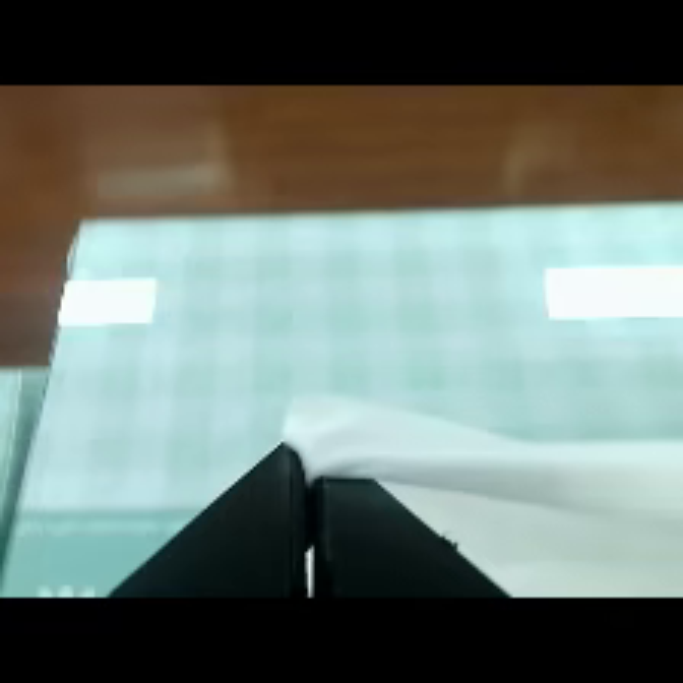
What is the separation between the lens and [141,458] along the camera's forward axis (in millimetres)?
683

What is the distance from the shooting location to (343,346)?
75.1 cm

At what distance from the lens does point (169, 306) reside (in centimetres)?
77.9

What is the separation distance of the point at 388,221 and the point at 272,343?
209 mm

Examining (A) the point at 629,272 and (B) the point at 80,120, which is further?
(B) the point at 80,120

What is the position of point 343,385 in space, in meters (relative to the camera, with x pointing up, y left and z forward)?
(-0.032, -0.025, 0.723)

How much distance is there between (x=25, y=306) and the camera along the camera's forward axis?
0.785 m

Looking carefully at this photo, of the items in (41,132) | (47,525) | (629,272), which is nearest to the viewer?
(47,525)

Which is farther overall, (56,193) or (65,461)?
(56,193)

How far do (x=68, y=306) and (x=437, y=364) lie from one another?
1.289ft

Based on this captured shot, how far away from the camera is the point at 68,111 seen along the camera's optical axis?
37.95 inches

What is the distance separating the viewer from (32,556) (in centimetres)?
63.6

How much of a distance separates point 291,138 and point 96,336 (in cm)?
35.6

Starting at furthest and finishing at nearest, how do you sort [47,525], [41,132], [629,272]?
1. [41,132]
2. [629,272]
3. [47,525]

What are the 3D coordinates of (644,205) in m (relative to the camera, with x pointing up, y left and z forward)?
(0.170, -0.376, 0.841)

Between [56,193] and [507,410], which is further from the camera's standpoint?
[56,193]

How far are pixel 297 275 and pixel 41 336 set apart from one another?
27.7cm

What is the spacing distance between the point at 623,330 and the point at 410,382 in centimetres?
22.9

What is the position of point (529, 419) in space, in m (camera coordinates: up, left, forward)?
(-0.063, -0.200, 0.696)

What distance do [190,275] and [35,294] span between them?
0.169 meters

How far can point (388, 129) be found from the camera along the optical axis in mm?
920

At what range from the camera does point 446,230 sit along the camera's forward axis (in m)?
0.832

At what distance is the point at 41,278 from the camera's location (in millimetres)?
804
